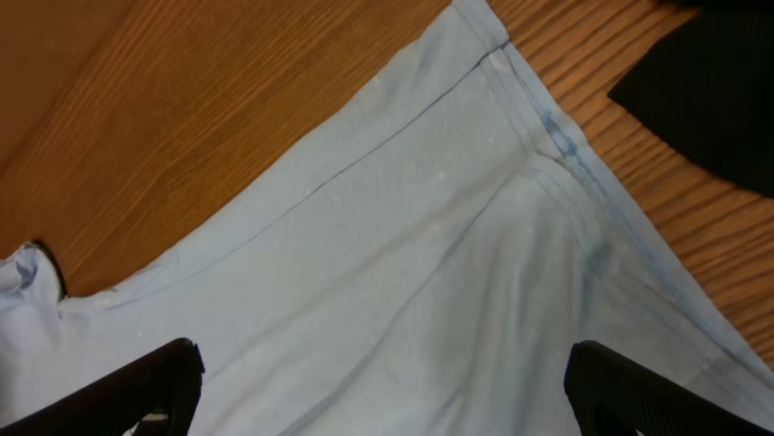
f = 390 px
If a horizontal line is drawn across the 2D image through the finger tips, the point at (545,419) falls below it.
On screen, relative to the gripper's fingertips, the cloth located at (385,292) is higher.
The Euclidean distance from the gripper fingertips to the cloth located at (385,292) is 17.2 cm.
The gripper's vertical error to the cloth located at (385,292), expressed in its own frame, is 8.6 cm down.
